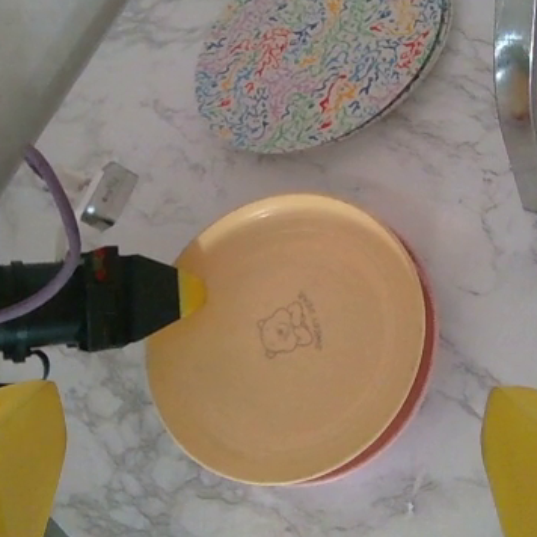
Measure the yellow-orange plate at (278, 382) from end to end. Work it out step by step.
Physical size ≈ 19.5 cm
Edge pixels: (237, 479), (338, 201)
Size in pixels = sqrt((338 - 237)^2 + (479 - 201)^2) = 296 px
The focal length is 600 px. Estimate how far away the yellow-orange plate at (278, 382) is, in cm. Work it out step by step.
Depth = focal length * physical size / size in pixels = 600 * 19.5 / 296 = 39.5 cm
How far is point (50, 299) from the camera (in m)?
0.358
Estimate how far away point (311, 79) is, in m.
0.546
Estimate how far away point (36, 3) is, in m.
0.787
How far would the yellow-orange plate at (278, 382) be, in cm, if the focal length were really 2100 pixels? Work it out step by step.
Depth = focal length * physical size / size in pixels = 2100 * 19.5 / 296 = 138.3 cm
